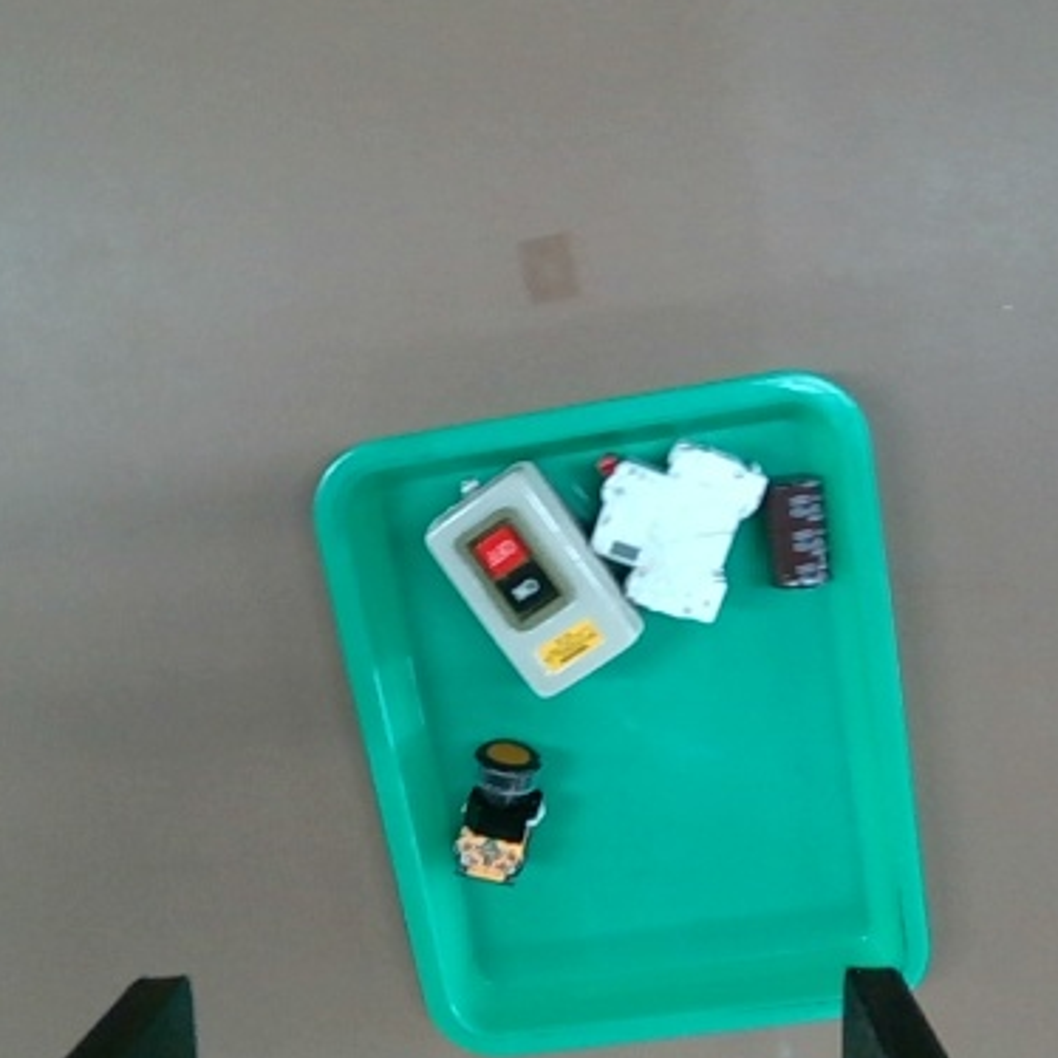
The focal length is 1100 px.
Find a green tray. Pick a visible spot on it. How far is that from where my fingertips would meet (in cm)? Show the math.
Where the fingertips would meet: pixel (525, 992), depth ≈ 16.4 cm
Green tray: pixel (728, 841), depth ≈ 57.7 cm
Forward = object depth - fingertip depth = 57.7 - 16.4 = 41.3 cm
Right of the fingertips ≈ 8.1 cm
Down from the fingertips ≈ 7.7 cm
Straight-line distance = sqrt(forward^2 + right^2 + down^2) = sqrt(41.3^2 + 8.1^2 + 7.7^2) = 42.8 cm
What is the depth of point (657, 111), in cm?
49.8
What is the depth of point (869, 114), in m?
0.494
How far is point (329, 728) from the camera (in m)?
0.578
